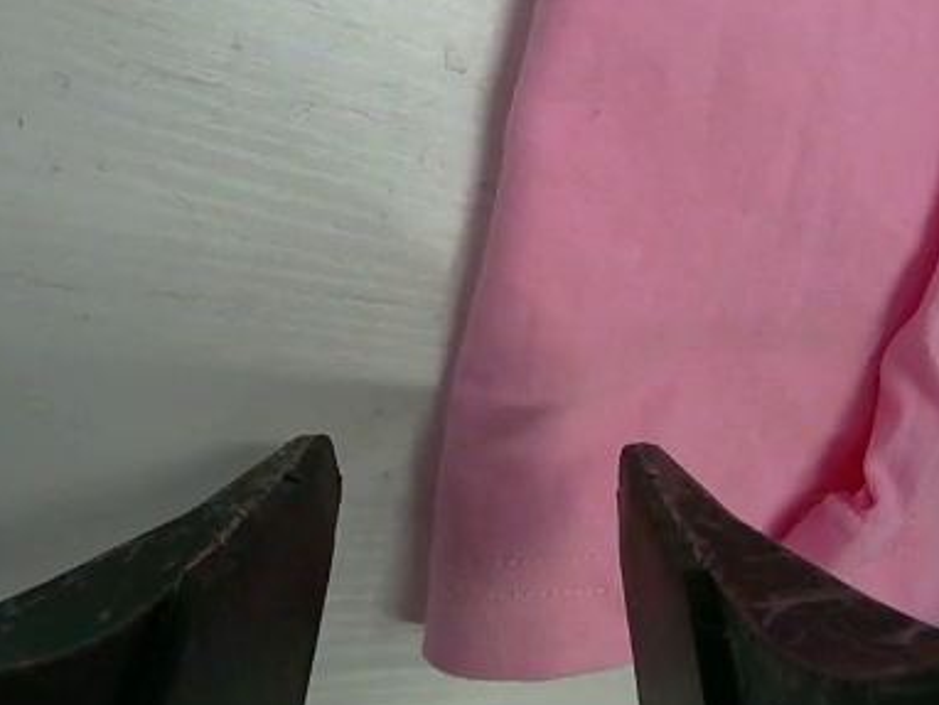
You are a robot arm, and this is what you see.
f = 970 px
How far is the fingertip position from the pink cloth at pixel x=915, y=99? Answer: roughly 11 centimeters
